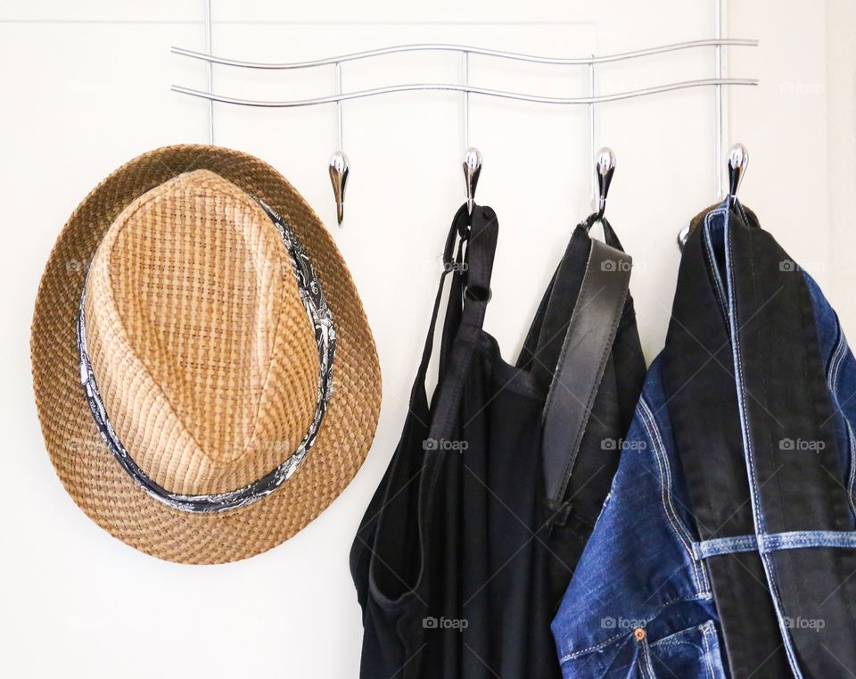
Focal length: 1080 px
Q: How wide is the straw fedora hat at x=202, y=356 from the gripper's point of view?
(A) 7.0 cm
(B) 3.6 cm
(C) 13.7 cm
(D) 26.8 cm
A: (D) 26.8 cm
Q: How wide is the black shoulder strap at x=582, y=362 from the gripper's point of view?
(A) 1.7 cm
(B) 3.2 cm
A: (B) 3.2 cm
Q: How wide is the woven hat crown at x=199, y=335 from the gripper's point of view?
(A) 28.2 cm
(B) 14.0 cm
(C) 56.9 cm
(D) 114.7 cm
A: (B) 14.0 cm
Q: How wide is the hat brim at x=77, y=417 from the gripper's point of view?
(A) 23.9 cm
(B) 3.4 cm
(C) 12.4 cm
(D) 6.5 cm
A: (A) 23.9 cm
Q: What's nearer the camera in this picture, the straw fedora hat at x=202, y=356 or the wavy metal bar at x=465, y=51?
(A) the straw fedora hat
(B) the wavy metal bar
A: (A) the straw fedora hat
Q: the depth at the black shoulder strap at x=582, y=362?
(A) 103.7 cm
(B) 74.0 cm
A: (B) 74.0 cm
